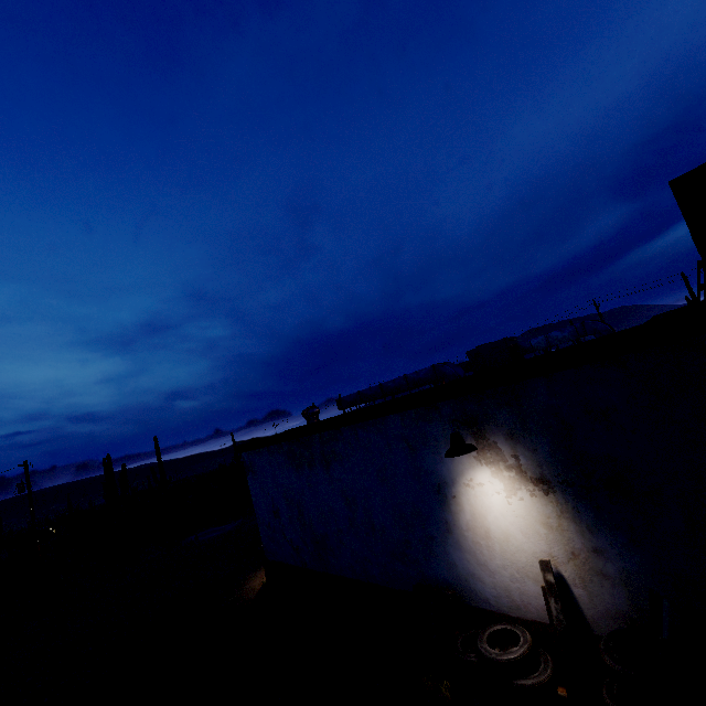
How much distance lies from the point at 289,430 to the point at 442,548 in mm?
4360

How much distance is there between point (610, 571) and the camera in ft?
13.6

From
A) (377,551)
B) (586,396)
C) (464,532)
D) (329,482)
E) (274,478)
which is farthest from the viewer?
(274,478)

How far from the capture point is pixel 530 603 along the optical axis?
486cm

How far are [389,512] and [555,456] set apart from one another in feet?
10.9

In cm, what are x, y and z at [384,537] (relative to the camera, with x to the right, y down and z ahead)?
(60, 355, 679)

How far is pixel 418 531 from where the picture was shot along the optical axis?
616 centimetres

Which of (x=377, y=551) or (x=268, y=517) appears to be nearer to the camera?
(x=377, y=551)

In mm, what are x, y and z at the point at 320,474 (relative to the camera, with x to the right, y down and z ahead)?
(-744, 2787, 8070)

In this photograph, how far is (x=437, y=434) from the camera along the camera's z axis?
5676 mm

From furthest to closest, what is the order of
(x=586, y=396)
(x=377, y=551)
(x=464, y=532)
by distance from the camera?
(x=377, y=551), (x=464, y=532), (x=586, y=396)

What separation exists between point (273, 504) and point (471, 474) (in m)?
6.49

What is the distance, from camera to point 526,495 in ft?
15.6

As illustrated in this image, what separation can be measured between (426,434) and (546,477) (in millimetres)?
1836

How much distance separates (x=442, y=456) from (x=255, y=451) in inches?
252

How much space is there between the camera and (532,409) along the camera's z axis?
458 cm

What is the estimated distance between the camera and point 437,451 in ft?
18.7

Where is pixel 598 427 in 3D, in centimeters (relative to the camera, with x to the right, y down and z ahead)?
(283, 86, 407)

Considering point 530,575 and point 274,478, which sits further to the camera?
point 274,478

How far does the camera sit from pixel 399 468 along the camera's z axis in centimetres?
632

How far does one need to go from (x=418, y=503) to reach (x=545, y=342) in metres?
7.23

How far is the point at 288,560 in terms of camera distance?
31.2 ft

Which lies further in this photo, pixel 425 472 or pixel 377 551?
pixel 377 551
